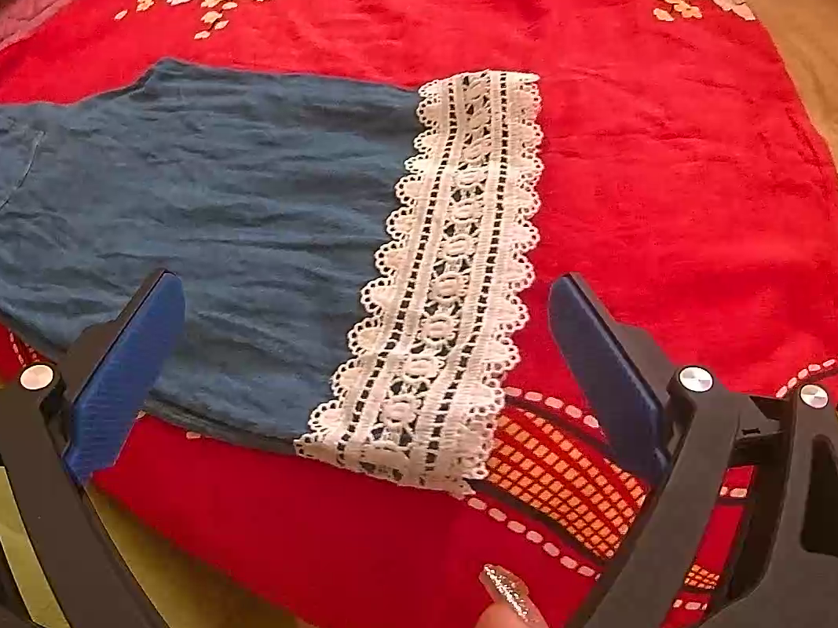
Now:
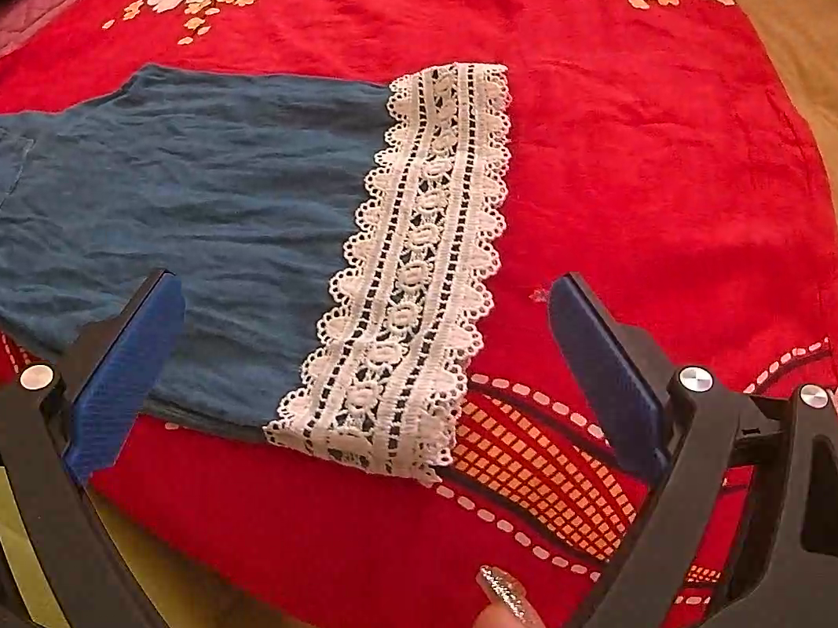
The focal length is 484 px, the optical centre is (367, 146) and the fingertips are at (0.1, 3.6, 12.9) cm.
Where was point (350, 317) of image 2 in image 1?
[383, 328]
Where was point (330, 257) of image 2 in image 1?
[360, 265]
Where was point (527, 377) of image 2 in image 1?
[560, 390]
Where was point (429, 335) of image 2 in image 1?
[467, 349]
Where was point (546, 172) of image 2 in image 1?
[576, 183]
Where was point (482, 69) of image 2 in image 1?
[515, 78]
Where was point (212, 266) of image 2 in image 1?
[236, 272]
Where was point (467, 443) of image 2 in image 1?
[500, 455]
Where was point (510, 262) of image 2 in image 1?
[544, 275]
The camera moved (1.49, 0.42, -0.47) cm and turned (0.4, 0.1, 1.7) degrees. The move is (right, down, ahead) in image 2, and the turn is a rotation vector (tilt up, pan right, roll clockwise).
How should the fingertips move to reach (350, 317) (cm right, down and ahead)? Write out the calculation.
In image 1: (383, 328)
Lens distortion: small
Without the rotation = (383, 328) rotated by (-0.4, -0.1, -1.7) degrees = (388, 331)
Disparity in x = 388 - 350 = 38 px
Pixels from centre = 388 - 367 = 21 px
Depth = (focal length · move right - pixels from centre · move ahead) / disparity = (484 · 1.49 - 21 · (-0.47)) / 38 = (721.16 - (-9.87)) / 38 = 731.03 / 38 = 19.2 cm
Right of the camera ≈ -0.7 cm
Down from the camera ≈ 7.1 cm
From the fingertips = (right, down, depth) - fingertips = (-0.7, 7.1, 19.2) - (0.1, 3.6, 12.9) = (-0.8, 3.5, 6.3) cm
Would the fingertips close on that exact spot? no
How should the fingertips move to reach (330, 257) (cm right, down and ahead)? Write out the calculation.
In image 1: (360, 265)
Lens distortion: small
Without the rotation = (360, 265) rotated by (-0.4, -0.1, -1.7) degrees = (363, 269)
Disparity in x = 363 - 330 = 33 px
Pixels from centre = 363 - 367 = -4 px
Depth = (focal length · move right - pixels from centre · move ahead) / disparity = (484 · 1.49 - (-4) · (-0.47)) / 33 = (721.16 - 1.88) / 33 = 719.28 / 33 = 21.8 cm
Right of the camera = (x - centre x) · depth / focal length = (330 - 367) · 21.8 / 484 = -1.7 cm
Down from the camera = (y - centre y) · depth / focal length = (257 - 146) · 21.8 / 484 = 5.0 cm
From the fingertips = (right, down, depth) - fingertips = (-1.7, 5.0, 21.8) - (0.1, 3.6, 12.9) = (-1.8, 1.4, 8.9) cm
Would the fingertips close on that exact spot? no
